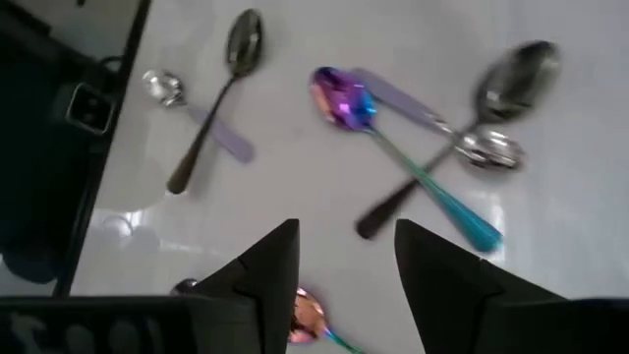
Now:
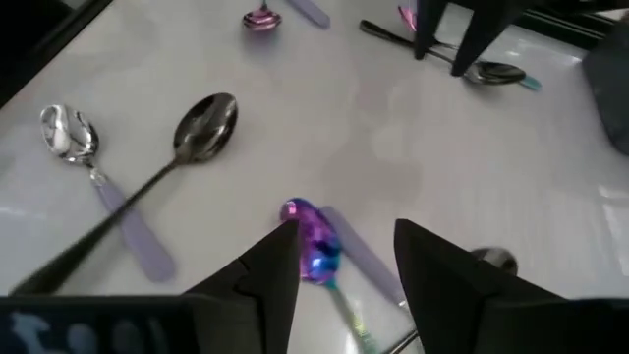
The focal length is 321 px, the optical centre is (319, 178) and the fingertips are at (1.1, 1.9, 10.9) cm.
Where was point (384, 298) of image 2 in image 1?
[423, 129]
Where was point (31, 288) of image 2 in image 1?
[172, 185]
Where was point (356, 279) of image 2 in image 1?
[394, 120]
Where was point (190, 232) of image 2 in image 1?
[256, 124]
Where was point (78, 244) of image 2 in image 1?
[190, 150]
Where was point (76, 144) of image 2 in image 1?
[168, 91]
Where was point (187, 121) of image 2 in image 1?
[230, 44]
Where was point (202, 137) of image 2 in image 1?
[242, 51]
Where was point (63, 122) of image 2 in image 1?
[156, 77]
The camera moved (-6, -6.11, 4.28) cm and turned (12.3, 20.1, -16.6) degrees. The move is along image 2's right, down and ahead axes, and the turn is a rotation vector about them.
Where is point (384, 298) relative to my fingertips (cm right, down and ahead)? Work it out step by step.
Same point in image 1: (423, 129)
Lens distortion: small
Corrected for the turn = (423, 129) rotated by (-12.3, -20.1, 16.6) degrees = (307, 213)
Parallax in y = 213 − 298 = -85 px
Pixels from centre = 213 − 178 = 35 px
Depth = (focal length × move down − pixels from centre × move ahead) / parallax = (321 × (-6.11) − 35 × 4.28) / (-85) = (-1961.31 − 149.8) / (-85) = -2111.11 / (-85) = 24.8 cm
Right of the camera = (x − centre x) × depth / focal length = (384 − 319) × 24.8 / 321 = 5.0 cm
Down from the camera = (y − centre y) × depth / focal length = (298 − 178) × 24.8 / 321 = 9.3 cm
From the fingertips = (right, down, depth) − fingertips = (5.0, 9.3, 24.8) − (1.1, 1.9, 10.9) = (3.9, 7.4, 13.9) cm
Between the fingers? no
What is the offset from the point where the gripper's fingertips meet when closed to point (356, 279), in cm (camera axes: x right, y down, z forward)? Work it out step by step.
Same point in image 1: (394, 120)
Lens distortion: small
Corrected for the turn = (394, 120) rotated by (-12.3, -20.1, 16.6) degrees = (284, 197)
Parallax in y = 197 − 279 = -82 px
Pixels from centre = 197 − 178 = 19 px
Depth = (focal length × move down − pixels from centre × move ahead) / parallax = (321 × (-6.11) − 19 × 4.28) / (-82) = (-1961.31 − 81.32) / (-82) = -2042.63 / (-82) = 24.9 cm
Right of the camera = (x − centre x) × depth / focal length = (356 − 319) × 24.9 / 321 = 2.9 cm
Down from the camera = (y − centre y) × depth / focal length = (279 − 178) × 24.9 / 321 = 7.8 cm
From the fingertips = (right, down, depth) − fingertips = (2.9, 7.8, 24.9) − (1.1, 1.9, 10.9) = (1.8, 5.9, 14.0) cm
Between the fingers? no
